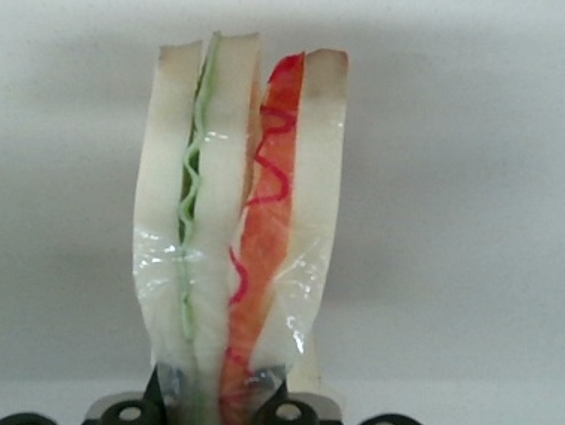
From the lens, pixel (458, 90) is about 21.5 cm away.
The estimated depth of pixel (428, 361) from the camera is 27.0 cm.
Between pixel (491, 223) and pixel (187, 163), the one that lies farther from the camera is pixel (491, 223).
In this image, the depth of pixel (488, 108) is roughly 21.9 cm.
From the lens, pixel (332, 382) is about 26.9 cm away.
